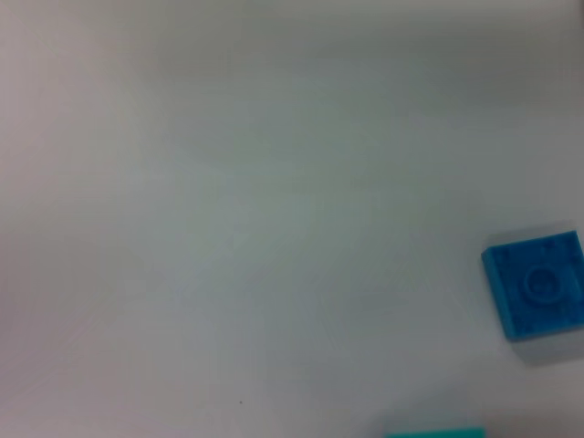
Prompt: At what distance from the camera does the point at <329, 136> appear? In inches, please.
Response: 8.8

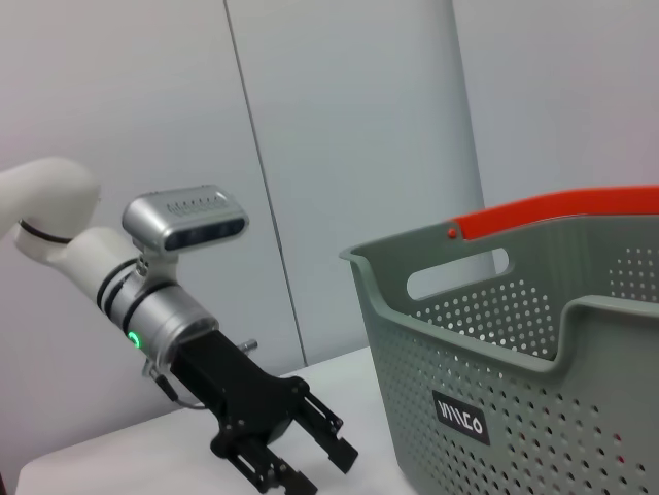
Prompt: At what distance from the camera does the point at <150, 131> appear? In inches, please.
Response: 31.2

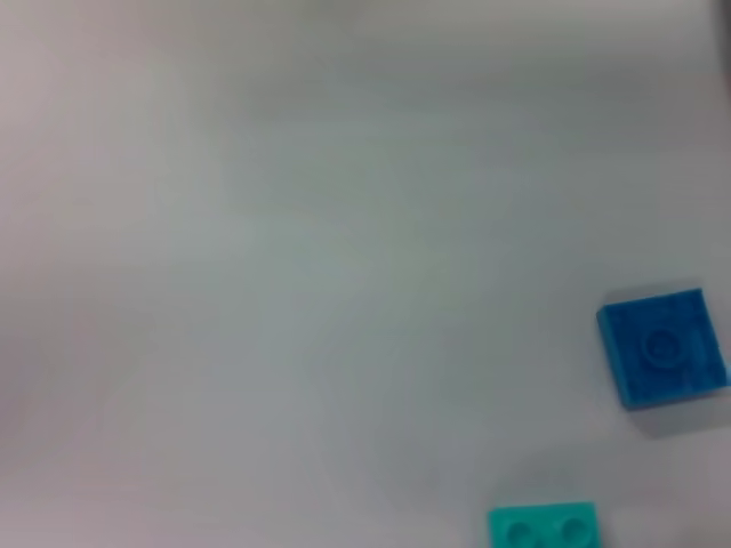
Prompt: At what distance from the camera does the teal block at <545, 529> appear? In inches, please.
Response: 8.1

